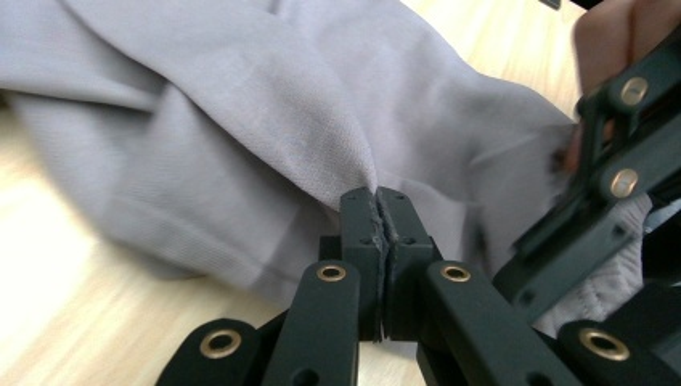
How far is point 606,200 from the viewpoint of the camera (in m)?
0.07

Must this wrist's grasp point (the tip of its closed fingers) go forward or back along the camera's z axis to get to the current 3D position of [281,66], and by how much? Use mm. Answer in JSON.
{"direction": "forward", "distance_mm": 29}

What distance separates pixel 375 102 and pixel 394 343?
11.7 centimetres

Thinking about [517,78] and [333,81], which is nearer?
[333,81]

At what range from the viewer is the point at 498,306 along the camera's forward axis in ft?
0.20

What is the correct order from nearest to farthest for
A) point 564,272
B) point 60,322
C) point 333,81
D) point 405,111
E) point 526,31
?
1. point 564,272
2. point 60,322
3. point 333,81
4. point 405,111
5. point 526,31

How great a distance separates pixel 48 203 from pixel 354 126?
114 mm

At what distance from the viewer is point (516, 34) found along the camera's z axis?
286 mm

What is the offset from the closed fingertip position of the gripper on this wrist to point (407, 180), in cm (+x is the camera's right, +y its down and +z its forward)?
(2.2, -1.3, 5.1)

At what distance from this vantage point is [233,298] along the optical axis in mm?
110

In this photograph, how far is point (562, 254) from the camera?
0.07 meters

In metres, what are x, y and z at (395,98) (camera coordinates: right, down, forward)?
(0.030, -0.051, 0.187)

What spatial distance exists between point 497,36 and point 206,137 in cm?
25.5

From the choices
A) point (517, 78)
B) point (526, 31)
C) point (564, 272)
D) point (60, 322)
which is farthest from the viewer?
point (526, 31)

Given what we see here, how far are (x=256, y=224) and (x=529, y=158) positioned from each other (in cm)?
13.1

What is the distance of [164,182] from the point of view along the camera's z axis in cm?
10.8

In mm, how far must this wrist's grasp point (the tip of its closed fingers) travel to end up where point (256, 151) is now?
45

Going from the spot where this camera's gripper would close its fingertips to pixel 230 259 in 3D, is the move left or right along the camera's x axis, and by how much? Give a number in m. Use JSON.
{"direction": "left", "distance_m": 0.045}

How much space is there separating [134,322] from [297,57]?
0.12 meters

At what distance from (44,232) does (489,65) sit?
0.889ft

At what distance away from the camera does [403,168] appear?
0.17 m

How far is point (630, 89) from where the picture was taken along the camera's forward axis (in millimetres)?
72

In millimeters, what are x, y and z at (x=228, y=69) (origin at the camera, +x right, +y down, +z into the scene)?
(-44, -48, 136)

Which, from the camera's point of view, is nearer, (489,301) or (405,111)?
(489,301)

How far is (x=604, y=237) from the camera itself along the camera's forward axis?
0.07 meters

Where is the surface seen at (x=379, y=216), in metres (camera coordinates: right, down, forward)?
(0.011, 0.006, 0.097)
